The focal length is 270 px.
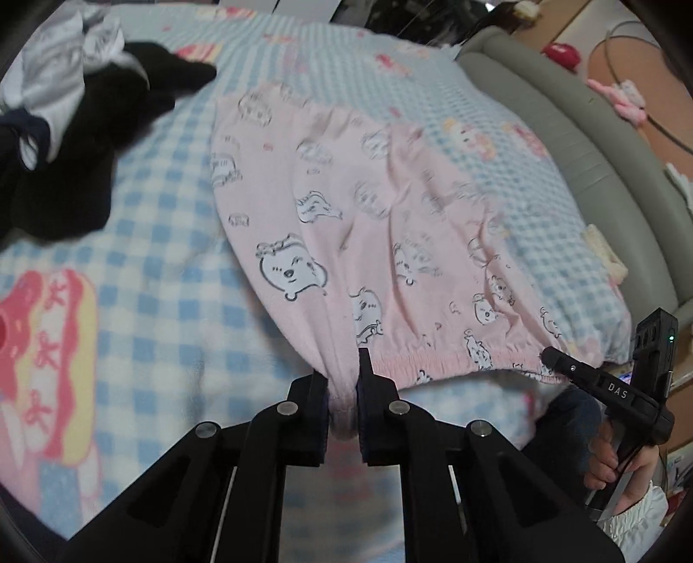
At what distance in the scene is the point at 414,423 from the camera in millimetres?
72

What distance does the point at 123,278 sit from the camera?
118 mm

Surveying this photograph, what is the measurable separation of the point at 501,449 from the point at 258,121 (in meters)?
0.312

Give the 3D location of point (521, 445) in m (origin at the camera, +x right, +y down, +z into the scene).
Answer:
(0.190, 0.165, 0.192)

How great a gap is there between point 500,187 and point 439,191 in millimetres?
271

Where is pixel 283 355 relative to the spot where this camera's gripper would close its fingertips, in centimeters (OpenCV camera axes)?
(-3.1, 0.3, 1.2)

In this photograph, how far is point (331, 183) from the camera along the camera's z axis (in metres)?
0.230

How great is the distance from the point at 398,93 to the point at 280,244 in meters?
0.553

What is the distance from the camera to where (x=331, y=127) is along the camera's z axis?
273mm

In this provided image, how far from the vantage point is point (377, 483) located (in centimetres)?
12.9

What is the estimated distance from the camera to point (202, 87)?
23.2 cm

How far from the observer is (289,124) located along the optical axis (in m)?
0.249

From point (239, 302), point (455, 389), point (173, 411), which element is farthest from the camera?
point (455, 389)

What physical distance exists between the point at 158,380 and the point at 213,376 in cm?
3.1

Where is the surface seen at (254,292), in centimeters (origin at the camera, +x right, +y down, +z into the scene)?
(-5.1, 0.2, 15.3)

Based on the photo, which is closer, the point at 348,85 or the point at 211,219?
the point at 211,219

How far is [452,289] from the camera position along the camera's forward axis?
0.224m

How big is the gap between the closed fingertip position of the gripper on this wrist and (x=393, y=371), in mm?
50

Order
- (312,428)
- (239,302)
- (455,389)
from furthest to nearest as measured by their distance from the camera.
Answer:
(455,389)
(239,302)
(312,428)

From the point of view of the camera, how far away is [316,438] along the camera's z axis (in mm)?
73

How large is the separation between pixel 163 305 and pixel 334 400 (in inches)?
4.15

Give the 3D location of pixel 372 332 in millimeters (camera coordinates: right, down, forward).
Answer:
(21, 30, 173)

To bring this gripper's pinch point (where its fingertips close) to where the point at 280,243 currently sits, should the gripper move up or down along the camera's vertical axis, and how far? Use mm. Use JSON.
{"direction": "up", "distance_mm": 62}

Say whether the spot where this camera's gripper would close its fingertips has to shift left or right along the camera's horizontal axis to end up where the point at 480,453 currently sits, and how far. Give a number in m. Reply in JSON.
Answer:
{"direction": "right", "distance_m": 0.041}

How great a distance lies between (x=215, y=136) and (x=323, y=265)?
16.3cm

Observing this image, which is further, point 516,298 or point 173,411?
point 516,298

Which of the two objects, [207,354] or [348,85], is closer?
[207,354]
